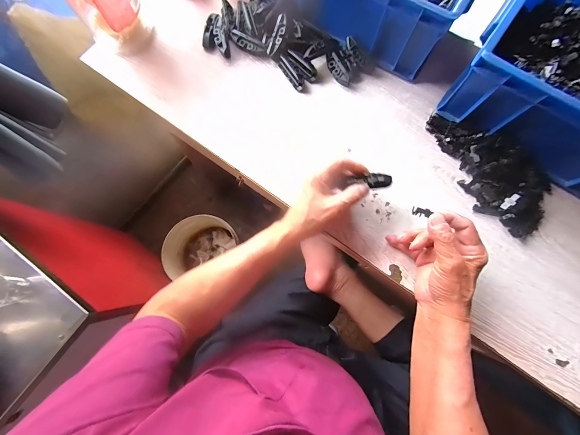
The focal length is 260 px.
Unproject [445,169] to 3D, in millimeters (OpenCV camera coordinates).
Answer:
(260, -81, 437)

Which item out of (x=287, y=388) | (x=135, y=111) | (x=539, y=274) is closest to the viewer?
(x=287, y=388)

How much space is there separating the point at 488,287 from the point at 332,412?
28.9 centimetres

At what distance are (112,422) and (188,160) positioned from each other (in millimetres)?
1103

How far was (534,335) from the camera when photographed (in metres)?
0.379

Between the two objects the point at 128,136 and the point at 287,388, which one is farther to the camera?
the point at 128,136

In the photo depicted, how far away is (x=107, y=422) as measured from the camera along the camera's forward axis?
20.9 centimetres

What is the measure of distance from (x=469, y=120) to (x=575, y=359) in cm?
37.9

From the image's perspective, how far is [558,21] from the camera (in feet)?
1.260

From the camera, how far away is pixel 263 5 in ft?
1.492

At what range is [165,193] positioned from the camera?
120.1cm

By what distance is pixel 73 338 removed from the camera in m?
0.433

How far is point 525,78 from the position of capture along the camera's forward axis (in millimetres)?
333

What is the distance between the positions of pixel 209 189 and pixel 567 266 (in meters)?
1.173

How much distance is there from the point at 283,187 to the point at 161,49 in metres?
0.351

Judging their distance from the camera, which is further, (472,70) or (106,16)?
(106,16)

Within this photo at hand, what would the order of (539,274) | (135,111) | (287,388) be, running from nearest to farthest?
(287,388), (539,274), (135,111)

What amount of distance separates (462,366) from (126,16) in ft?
2.271

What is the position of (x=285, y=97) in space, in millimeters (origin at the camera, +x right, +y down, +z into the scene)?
(-8, -214, 463)

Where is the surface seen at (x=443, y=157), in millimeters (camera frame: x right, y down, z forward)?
(259, -102, 441)

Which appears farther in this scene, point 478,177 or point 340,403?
point 478,177

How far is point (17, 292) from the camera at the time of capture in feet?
1.450

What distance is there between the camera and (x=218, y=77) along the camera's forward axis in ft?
1.558
